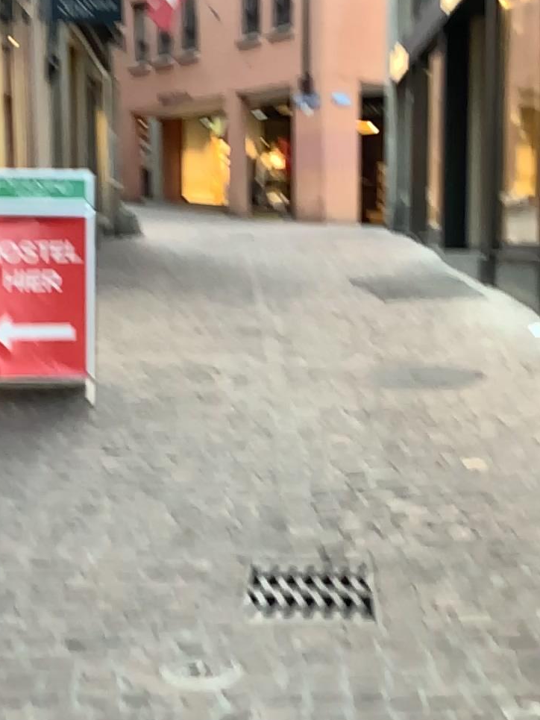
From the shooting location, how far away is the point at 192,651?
2.95m

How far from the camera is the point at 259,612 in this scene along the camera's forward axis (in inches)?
126

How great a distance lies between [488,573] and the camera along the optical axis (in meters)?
3.47

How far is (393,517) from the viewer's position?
4028mm

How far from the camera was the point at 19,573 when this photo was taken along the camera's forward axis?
3.46m

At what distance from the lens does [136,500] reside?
4.20m

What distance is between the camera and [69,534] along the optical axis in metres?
3.82
